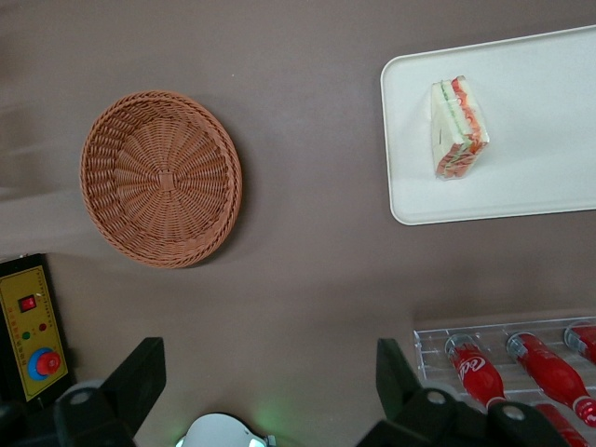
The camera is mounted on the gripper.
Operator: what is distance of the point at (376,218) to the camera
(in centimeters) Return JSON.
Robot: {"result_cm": 61.1}
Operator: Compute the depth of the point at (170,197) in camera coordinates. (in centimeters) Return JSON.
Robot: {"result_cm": 64.4}
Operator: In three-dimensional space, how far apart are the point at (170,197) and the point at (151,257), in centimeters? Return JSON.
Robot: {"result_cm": 11.1}
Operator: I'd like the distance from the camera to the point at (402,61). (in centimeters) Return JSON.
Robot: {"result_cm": 56.4}
